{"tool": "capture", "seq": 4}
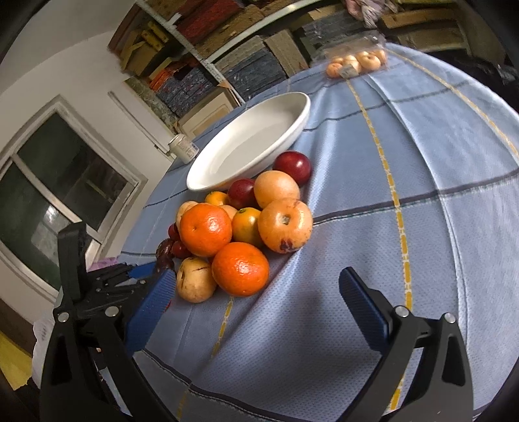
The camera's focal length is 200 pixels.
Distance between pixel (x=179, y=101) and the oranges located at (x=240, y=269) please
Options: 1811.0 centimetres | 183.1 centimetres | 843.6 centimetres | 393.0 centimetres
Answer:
183.1 centimetres
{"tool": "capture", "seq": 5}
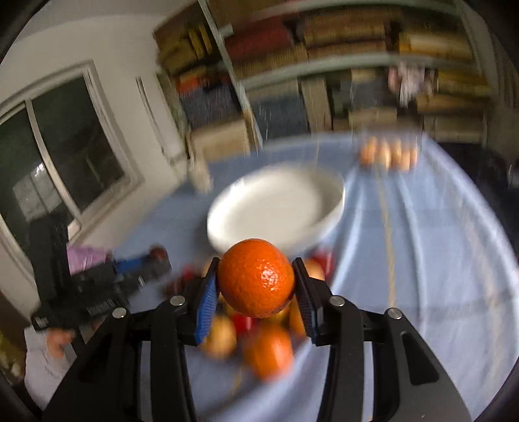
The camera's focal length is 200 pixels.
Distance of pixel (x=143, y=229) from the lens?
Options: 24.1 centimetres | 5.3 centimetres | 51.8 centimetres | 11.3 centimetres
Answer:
51.8 centimetres
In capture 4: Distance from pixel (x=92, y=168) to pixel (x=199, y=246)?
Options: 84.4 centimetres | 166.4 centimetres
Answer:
166.4 centimetres
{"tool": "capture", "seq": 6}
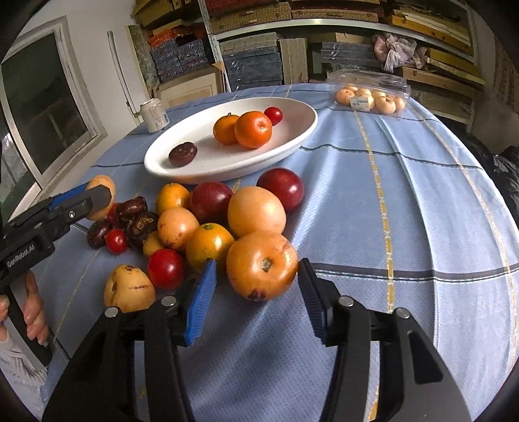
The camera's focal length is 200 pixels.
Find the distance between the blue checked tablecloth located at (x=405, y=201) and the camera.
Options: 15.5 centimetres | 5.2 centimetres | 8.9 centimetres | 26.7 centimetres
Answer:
15.5 centimetres
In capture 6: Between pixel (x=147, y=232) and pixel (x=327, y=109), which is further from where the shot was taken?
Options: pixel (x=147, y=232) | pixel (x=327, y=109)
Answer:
pixel (x=327, y=109)
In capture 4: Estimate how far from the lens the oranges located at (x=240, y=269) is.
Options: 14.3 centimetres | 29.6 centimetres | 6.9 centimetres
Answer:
14.3 centimetres
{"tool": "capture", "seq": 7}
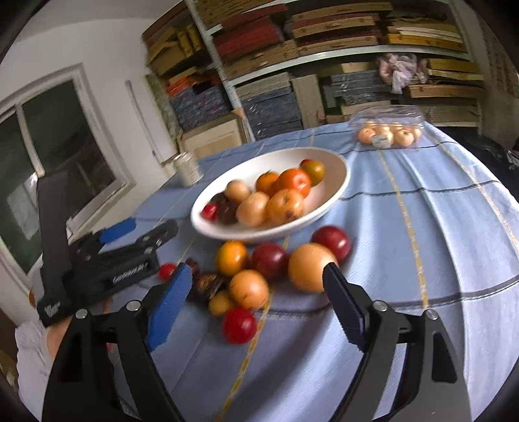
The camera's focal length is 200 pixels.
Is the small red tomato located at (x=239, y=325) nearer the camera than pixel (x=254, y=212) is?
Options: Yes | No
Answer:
Yes
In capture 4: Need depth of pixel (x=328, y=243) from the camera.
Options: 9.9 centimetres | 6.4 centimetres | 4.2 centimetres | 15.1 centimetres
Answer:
15.1 centimetres
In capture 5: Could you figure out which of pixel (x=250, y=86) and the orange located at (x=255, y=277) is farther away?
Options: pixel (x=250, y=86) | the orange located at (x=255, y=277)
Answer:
pixel (x=250, y=86)
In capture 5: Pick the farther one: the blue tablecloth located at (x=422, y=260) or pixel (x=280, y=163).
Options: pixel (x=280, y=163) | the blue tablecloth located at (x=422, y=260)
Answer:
pixel (x=280, y=163)
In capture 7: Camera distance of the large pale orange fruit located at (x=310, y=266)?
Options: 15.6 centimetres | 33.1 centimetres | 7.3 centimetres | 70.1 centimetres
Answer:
15.6 centimetres
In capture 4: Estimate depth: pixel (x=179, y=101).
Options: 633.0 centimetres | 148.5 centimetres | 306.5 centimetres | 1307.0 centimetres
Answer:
148.5 centimetres
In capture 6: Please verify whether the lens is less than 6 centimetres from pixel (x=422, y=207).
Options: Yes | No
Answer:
No
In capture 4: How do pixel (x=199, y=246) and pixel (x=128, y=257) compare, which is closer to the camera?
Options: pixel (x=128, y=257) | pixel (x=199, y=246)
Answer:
pixel (x=199, y=246)
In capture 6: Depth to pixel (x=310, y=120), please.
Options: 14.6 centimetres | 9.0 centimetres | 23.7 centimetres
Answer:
23.7 centimetres
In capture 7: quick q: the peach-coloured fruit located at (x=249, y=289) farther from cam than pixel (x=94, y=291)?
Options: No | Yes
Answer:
Yes
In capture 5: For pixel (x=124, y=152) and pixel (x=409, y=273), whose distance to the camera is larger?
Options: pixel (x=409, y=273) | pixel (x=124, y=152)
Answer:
pixel (x=124, y=152)
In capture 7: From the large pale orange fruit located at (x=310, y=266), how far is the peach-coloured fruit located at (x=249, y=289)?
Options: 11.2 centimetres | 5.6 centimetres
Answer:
5.6 centimetres
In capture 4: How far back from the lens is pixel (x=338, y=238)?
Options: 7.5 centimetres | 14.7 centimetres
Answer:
14.7 centimetres
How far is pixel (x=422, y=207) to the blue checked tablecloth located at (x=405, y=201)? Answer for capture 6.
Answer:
1.9 centimetres.
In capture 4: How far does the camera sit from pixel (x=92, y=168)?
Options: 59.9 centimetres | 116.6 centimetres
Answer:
116.6 centimetres
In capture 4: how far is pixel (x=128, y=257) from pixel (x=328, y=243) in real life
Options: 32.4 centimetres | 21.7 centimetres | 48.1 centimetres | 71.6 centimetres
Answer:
48.1 centimetres
